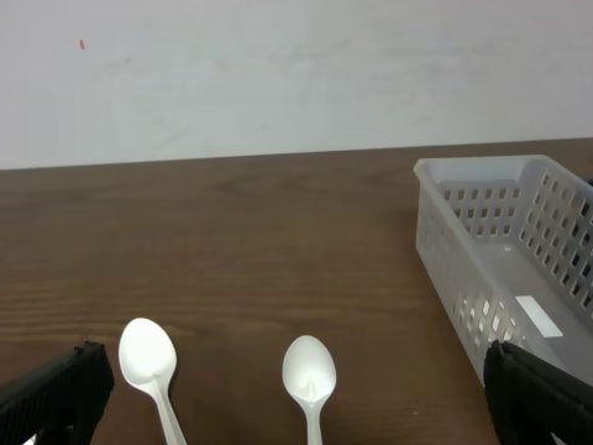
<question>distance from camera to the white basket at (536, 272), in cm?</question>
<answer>37.0 cm</answer>
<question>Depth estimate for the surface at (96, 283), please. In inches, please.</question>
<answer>14.4 in</answer>
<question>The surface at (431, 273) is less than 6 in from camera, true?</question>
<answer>No</answer>
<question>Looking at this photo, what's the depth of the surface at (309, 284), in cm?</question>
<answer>36.3 cm</answer>
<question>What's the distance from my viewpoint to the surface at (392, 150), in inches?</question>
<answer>24.4 in</answer>
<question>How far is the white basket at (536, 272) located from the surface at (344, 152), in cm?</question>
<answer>32.4 cm</answer>
